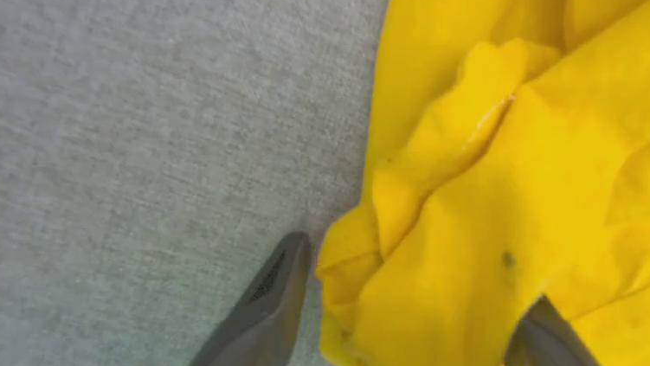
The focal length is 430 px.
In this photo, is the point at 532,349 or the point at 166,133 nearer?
the point at 532,349

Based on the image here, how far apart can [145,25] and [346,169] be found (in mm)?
55

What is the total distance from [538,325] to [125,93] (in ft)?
0.325

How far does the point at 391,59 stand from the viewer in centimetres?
10.1

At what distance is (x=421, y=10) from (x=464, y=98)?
0.033 meters

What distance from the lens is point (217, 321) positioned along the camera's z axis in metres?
0.106

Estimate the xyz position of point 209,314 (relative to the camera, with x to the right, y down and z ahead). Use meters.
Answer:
(-0.028, 0.033, 0.106)

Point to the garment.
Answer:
(603, 179)

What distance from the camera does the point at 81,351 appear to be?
4.10 inches

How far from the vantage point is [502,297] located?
0.073 meters

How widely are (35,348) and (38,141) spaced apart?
0.049 metres

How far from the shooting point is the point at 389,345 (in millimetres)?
83

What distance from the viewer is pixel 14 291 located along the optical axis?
10.2 cm

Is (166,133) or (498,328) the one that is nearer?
(498,328)

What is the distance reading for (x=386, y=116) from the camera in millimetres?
100

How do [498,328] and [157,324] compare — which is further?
[157,324]

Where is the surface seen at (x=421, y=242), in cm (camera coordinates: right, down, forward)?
(1.9, 1.2, 8.1)

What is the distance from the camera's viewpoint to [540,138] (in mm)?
77
